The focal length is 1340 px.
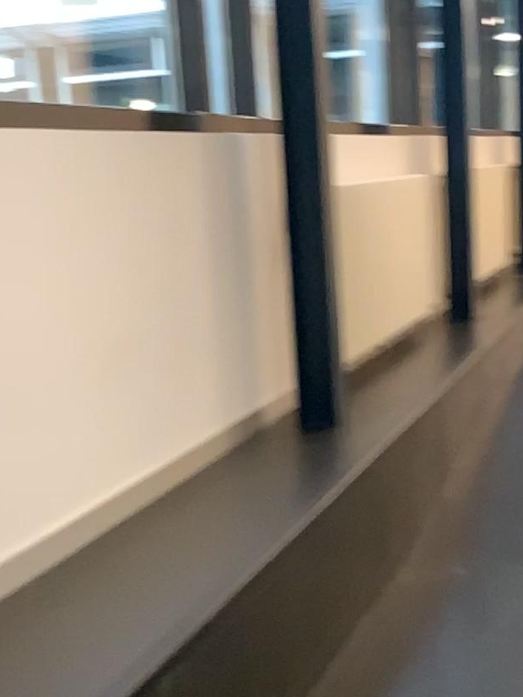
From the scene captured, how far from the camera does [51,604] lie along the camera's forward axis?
292 cm

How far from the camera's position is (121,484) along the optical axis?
12.8 ft

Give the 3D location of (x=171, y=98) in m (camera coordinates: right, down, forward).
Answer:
(-0.30, -0.83, 4.64)

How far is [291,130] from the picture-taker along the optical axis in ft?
15.8

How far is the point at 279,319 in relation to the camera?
16.4 ft

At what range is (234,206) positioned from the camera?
15.9 feet

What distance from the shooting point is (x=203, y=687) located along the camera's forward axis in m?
2.94

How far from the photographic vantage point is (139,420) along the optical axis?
4084 mm

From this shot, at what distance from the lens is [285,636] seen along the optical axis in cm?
354

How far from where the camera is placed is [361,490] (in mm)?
4563
